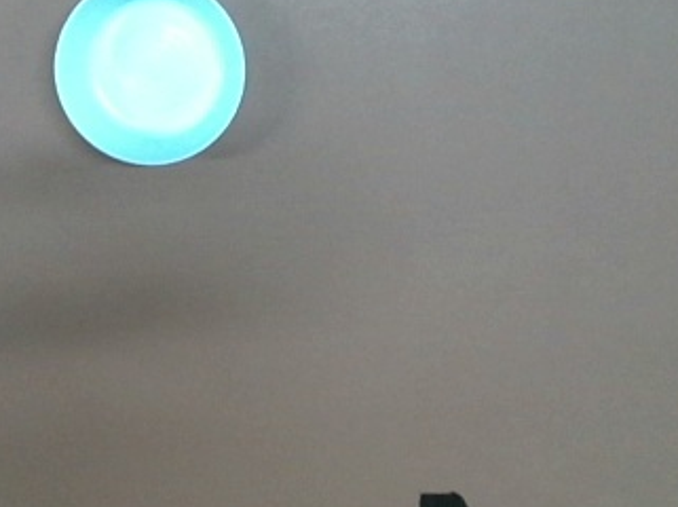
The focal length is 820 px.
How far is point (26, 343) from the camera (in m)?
0.59
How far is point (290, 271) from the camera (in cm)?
58.5
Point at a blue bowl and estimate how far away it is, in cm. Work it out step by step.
Location: (148, 68)
Edges: (53, 69), (246, 69)
Size in pixels = 246 - 53 = 193 px
Actual size ≈ 12.7 cm
Distance = focal length · actual size / size in pixels = 820 · 12.7 / 193 = 54.0 cm
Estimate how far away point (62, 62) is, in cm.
53.8
